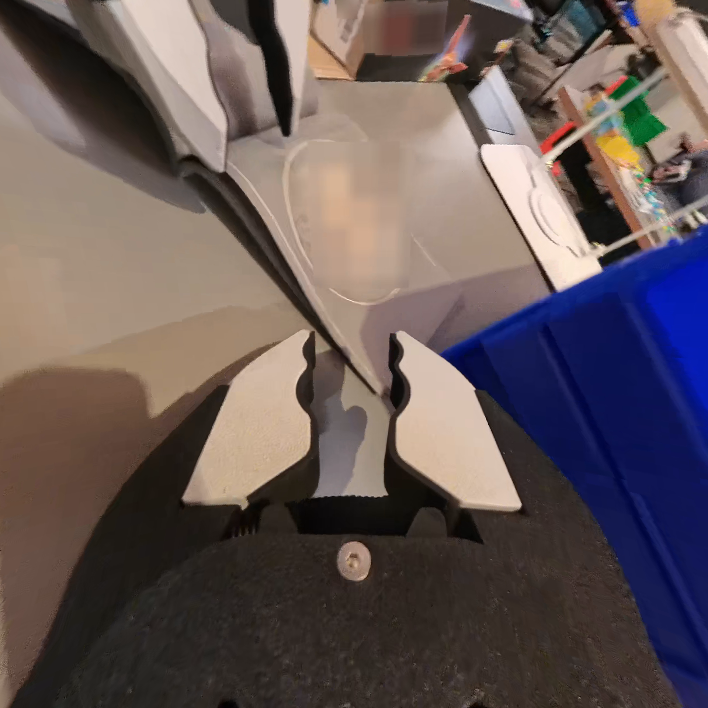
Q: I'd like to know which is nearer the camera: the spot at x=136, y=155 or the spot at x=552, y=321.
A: spot at x=552, y=321
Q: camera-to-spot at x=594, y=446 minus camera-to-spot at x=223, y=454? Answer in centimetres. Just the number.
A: 3.9
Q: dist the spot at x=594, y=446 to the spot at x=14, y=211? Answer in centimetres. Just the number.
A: 25.3
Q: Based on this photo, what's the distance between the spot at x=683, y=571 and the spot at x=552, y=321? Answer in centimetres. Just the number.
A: 9.4
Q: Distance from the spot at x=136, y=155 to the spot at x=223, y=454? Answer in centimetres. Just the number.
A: 17.9
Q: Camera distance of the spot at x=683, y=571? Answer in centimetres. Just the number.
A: 10.0
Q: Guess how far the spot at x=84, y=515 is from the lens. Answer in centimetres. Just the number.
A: 11.1
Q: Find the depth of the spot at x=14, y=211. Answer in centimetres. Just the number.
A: 12.7
